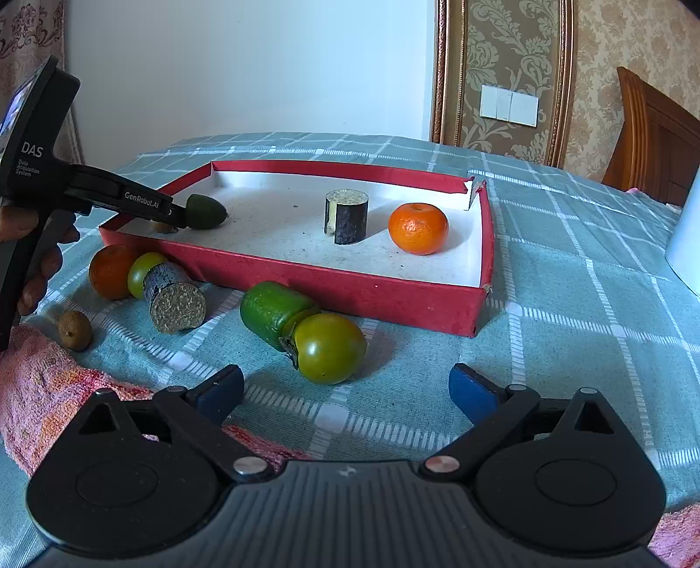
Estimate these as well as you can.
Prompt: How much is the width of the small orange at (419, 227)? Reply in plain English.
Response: The width of the small orange at (419, 227) is 4.5 cm.

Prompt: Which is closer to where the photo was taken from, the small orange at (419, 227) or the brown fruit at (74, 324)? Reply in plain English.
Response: In this photo, of the small orange at (419, 227) and the brown fruit at (74, 324), the one closer to the camera is the brown fruit.

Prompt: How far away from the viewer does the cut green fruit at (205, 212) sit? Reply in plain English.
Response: Measured from the camera, the cut green fruit at (205, 212) is 26.8 cm away.

